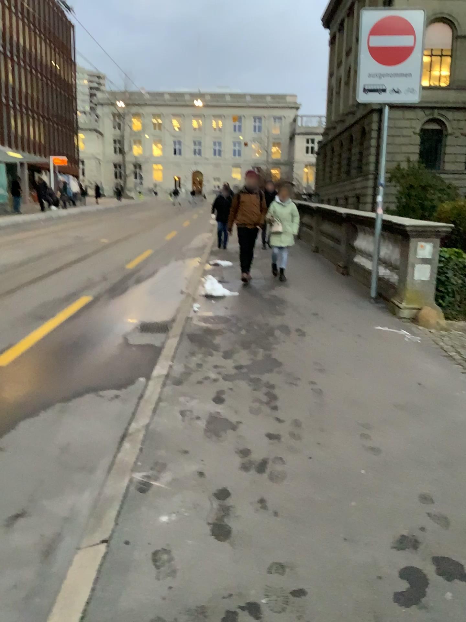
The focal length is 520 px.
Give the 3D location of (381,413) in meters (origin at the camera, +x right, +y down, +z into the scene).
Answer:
(1.01, 0.74, 3.49)

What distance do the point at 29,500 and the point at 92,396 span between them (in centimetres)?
139

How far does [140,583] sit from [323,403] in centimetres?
196

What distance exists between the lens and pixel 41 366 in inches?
181

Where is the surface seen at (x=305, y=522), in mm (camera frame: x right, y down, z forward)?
(337, 997, 2363)

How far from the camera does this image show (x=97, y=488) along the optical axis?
9.09 feet

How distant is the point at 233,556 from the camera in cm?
215

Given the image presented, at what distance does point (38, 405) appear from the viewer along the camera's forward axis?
3.87 meters

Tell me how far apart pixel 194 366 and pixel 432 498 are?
2.36 metres

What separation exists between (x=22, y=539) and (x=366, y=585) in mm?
1556

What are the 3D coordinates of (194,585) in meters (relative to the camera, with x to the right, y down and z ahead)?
(-0.15, 1.09, 2.00)

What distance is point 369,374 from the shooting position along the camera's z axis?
420 centimetres

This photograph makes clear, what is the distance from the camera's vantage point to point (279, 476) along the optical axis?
275cm

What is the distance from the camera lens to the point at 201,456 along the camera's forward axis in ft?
9.73

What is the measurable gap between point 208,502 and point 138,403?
1486 millimetres

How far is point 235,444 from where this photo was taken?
310 cm

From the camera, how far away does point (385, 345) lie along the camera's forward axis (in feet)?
16.4
